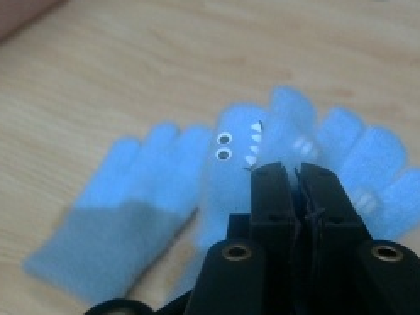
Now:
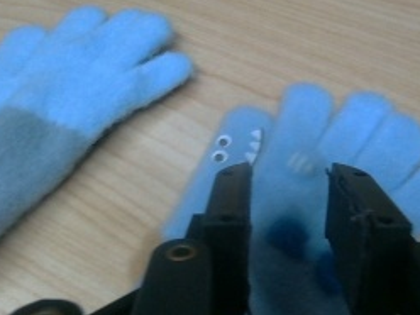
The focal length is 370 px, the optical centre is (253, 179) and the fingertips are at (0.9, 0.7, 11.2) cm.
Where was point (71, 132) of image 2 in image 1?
[172, 215]
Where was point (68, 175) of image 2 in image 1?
[171, 243]
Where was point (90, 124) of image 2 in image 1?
[183, 209]
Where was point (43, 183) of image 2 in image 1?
[158, 249]
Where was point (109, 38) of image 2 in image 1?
[185, 147]
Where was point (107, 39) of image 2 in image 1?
[184, 148]
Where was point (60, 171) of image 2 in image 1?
[167, 241]
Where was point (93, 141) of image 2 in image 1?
[185, 220]
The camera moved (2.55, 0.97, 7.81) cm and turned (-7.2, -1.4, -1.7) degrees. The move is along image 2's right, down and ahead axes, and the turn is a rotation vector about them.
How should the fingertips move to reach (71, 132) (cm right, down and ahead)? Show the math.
Same point in image 1: (172, 215)
Lens distortion: small
Corrected for the turn = (172, 215) rotated by (7.2, 1.4, 1.7) degrees = (181, 166)
Disparity in x = 181 - 71 = 110 px
Pixels from centre = 181 - 253 = -72 px
Depth = (focal length * move right - pixels from centre * move ahead) / disparity = (370 * 2.55 - (-72) * 7.81) / 110 = (943.5 - (-562.32)) / 110 = 1505.82 / 110 = 13.7 cm
Right of the camera = (x - centre x) * depth / focal length = (71 - 253) * 13.7 / 370 = -6.7 cm
Down from the camera = (y - centre y) * depth / focal length = (132 - 179) * 13.7 / 370 = -1.7 cm
Offset = (right, down, depth) - fingertips = (-6.7, -1.7, 13.7) - (0.9, 0.7, 11.2) = (-7.6, -2.4, 2.5) cm
Between the fingers? no
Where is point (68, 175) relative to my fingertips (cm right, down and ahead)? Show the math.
Same point in image 1: (171, 243)
Lens distortion: small
Corrected for the turn = (171, 243) rotated by (7.2, 1.4, 1.7) degrees = (180, 193)
Disparity in x = 180 - 68 = 112 px
Pixels from centre = 180 - 253 = -73 px
Depth = (focal length * move right - pixels from centre * move ahead) / disparity = (370 * 2.55 - (-73) * 7.81) / 112 = (943.5 - (-570.13)) / 112 = 1513.63 / 112 = 13.5 cm
Right of the camera = (x - centre x) * depth / focal length = (68 - 253) * 13.5 / 370 = -6.8 cm
Down from the camera = (y - centre y) * depth / focal length = (175 - 179) * 13.5 / 370 = -0.1 cm
Offset = (right, down, depth) - fingertips = (-6.8, -0.1, 13.5) - (0.9, 0.7, 11.2) = (-7.7, -0.8, 2.3) cm
Between the fingers? no
